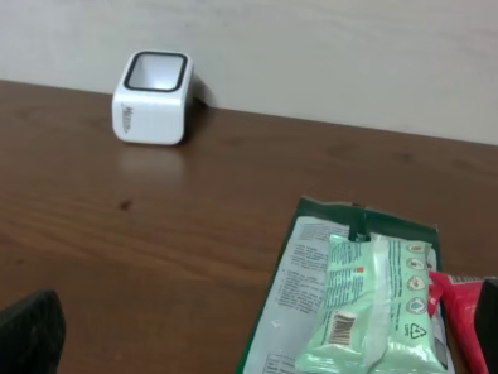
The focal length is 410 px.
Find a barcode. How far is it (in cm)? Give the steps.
Location: (343, 320)
Edges: (339, 344), (345, 314)
Size in pixels = √((345 − 339)² + (344 − 314)²) = 31 px
Actual size ≈ 2.0 cm
Depth = focal length × actual size / size in pixels = 410 × 2.0 / 31 = 26.5 cm
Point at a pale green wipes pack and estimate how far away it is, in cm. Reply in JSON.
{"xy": [371, 344], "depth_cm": 24.5}
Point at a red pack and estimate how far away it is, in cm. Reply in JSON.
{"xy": [460, 287], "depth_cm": 30.5}
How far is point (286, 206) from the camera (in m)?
0.43
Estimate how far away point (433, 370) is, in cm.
22.8
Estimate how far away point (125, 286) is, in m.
0.32
